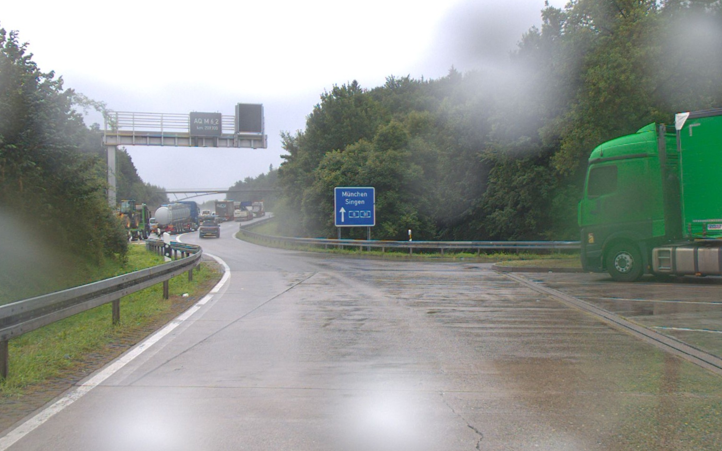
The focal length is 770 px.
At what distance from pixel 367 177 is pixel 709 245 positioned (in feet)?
111

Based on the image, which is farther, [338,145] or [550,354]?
[338,145]

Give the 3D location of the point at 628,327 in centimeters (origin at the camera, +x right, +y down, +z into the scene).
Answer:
(400, 145, 1144)

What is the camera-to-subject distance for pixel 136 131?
138 ft

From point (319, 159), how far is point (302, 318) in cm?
4837

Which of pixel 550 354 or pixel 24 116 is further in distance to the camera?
pixel 24 116

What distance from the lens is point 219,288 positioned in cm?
1772

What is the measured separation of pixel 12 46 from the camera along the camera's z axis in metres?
16.2

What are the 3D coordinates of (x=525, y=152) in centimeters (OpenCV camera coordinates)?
(1117, -471, 5209)

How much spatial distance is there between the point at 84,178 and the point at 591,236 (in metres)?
13.5

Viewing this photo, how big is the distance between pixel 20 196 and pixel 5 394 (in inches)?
484

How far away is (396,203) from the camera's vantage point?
2030 inches

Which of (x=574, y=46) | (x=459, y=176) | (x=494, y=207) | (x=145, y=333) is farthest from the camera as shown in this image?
(x=459, y=176)

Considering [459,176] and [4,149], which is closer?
[4,149]

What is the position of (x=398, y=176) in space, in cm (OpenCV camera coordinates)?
(250, -315, 5156)

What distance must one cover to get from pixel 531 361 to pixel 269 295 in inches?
336

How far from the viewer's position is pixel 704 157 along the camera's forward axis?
18.3m

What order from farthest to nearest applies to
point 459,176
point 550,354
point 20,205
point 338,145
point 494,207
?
point 459,176
point 338,145
point 494,207
point 20,205
point 550,354

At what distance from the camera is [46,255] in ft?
64.8

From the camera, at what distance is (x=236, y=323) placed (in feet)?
38.7

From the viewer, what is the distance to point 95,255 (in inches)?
883

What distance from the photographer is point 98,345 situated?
9287mm

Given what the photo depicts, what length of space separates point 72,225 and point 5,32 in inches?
228
